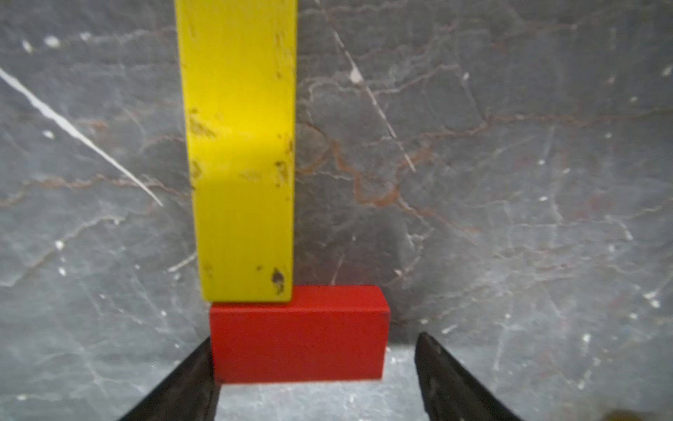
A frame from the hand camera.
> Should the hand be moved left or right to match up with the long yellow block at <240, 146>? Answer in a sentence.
Measured against the claw, the long yellow block at <240, 146> lies left.
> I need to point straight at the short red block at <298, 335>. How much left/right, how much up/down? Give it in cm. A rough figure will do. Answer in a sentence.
In its own frame, the gripper should go toward the short red block at <298, 335> by 1 cm to the left and 2 cm up.
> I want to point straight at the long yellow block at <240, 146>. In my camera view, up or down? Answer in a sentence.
To be aimed dead at the long yellow block at <240, 146>, I should move in my camera view up.
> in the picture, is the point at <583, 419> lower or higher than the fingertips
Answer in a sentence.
In the picture, the point at <583, 419> appears lower than the fingertips.
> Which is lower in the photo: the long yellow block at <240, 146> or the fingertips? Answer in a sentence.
In the photo, the fingertips appear lower than the long yellow block at <240, 146>.
